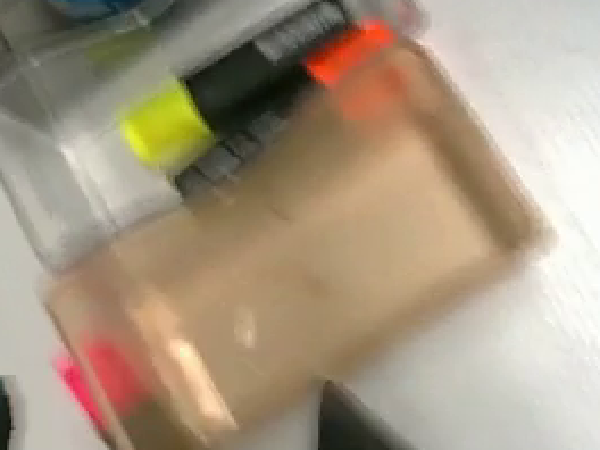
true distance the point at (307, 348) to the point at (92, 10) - 6.5 inches
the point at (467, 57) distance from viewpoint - 14.3 inches
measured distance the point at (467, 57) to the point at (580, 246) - 3.4 inches
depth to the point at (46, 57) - 13.9 inches
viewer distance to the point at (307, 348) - 14.2 inches
